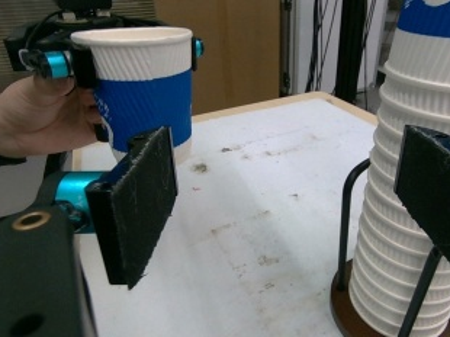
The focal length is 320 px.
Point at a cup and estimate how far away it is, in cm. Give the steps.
Position in the image: (142, 57)
Edge pixels: (95, 93), (191, 94)
Apparent size = √((191 − 95)² + (94 − 93)²) = 96 px
Actual size ≈ 5.9 cm
Distance = focal length × actual size / apparent size = 320 × 5.9 / 96 = 19.7 cm
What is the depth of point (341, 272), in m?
0.268
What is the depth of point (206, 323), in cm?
26.5
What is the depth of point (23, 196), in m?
1.506
